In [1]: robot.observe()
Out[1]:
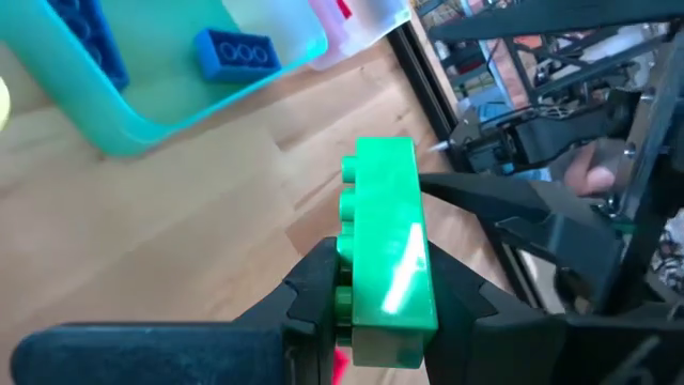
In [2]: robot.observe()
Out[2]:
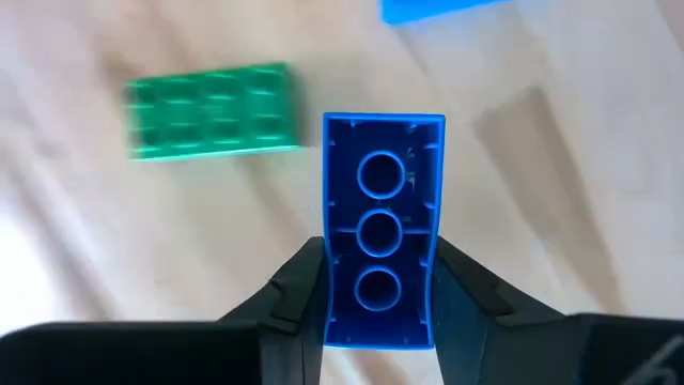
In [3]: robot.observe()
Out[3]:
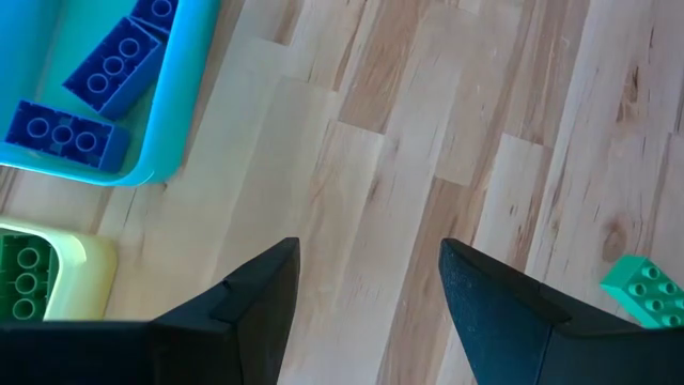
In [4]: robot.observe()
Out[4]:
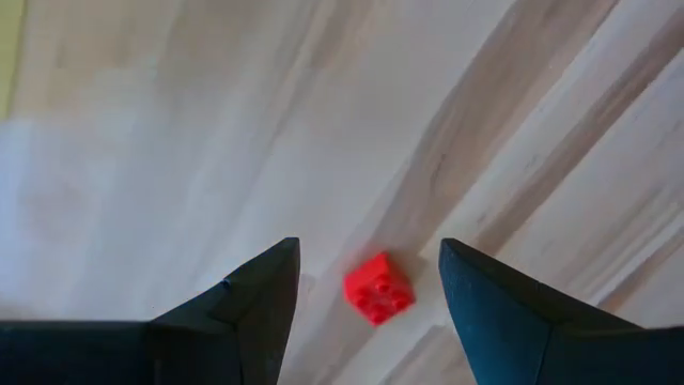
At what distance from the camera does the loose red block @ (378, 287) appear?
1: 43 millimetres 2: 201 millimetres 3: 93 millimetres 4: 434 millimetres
2
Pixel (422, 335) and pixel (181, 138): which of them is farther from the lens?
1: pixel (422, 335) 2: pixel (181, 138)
1
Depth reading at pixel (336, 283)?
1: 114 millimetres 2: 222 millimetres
2
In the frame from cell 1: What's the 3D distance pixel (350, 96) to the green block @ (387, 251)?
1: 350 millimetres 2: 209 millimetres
1
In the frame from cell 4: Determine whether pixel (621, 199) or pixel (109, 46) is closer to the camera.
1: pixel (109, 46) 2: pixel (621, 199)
1
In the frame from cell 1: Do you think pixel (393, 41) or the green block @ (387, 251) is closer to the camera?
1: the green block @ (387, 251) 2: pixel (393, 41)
1
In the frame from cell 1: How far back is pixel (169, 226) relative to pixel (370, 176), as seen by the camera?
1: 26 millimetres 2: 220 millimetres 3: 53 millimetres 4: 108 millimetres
4
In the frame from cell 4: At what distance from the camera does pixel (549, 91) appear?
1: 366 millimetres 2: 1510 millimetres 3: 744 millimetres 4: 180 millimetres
4
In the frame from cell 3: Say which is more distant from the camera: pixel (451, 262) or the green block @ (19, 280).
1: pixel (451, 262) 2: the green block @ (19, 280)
2
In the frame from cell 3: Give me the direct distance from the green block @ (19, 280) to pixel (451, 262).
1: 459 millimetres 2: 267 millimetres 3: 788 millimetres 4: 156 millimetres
2
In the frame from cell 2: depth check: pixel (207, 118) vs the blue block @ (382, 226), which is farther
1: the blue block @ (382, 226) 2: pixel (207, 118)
2
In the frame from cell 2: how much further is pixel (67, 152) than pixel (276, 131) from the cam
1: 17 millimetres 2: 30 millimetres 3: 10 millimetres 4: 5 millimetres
2
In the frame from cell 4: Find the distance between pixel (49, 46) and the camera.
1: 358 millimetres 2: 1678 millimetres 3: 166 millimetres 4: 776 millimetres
3
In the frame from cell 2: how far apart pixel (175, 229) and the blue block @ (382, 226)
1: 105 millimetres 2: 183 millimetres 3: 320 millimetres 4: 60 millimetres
1
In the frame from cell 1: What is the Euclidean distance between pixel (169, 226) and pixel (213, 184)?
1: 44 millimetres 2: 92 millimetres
1
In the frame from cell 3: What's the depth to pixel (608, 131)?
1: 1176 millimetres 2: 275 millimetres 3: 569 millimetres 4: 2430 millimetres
2
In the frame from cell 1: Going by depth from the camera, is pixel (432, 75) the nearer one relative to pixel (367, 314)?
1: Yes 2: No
2
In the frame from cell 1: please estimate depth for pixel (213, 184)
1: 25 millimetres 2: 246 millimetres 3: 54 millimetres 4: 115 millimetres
2
